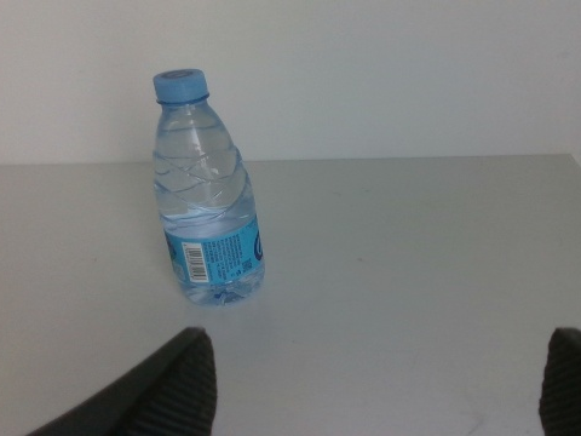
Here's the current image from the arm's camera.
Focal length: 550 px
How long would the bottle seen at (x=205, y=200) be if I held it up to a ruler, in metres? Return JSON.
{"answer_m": 0.168}
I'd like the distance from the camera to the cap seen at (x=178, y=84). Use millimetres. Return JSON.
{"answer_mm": 333}
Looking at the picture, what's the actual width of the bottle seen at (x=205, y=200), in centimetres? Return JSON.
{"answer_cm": 6.3}
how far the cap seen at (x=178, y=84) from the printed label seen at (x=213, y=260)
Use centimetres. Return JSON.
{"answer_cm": 12.3}
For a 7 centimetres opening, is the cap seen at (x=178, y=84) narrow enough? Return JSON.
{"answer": true}
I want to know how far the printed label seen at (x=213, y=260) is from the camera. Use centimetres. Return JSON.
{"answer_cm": 38.5}
